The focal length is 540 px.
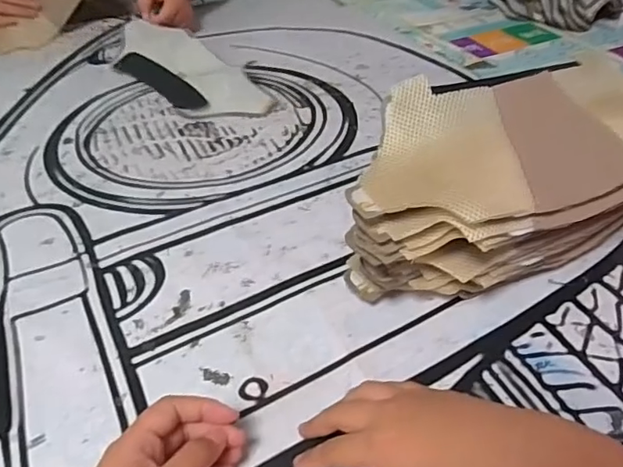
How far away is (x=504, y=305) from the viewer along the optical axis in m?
0.452

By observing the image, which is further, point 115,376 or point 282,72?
point 282,72

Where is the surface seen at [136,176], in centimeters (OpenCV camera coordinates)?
(-20.3, -6.7, 66.4)

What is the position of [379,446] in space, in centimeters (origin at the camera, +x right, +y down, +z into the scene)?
(4.0, 12.3, 30.8)

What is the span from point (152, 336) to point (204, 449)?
16.2cm

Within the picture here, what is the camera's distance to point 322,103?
0.776 meters

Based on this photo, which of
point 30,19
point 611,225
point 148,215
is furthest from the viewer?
point 30,19

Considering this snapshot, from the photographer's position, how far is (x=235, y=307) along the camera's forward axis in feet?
1.588

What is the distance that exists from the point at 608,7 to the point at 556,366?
2.833 feet

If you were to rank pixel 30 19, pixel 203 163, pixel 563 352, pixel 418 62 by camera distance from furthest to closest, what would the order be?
pixel 30 19 → pixel 418 62 → pixel 203 163 → pixel 563 352

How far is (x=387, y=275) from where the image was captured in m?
0.442

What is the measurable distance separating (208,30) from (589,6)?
72.5cm

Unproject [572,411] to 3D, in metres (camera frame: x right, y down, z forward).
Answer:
(0.189, 0.129, 0.371)

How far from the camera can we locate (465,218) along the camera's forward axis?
0.376 metres

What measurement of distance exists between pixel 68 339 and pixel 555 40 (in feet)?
2.937

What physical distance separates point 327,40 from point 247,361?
29.11 inches

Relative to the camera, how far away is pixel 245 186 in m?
0.624

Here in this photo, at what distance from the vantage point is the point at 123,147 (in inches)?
28.49

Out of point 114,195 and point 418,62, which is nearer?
point 114,195

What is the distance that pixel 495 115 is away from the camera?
0.435 meters

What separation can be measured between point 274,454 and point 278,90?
1.873ft

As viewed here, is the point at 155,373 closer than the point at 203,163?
Yes

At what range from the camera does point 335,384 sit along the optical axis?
0.409m
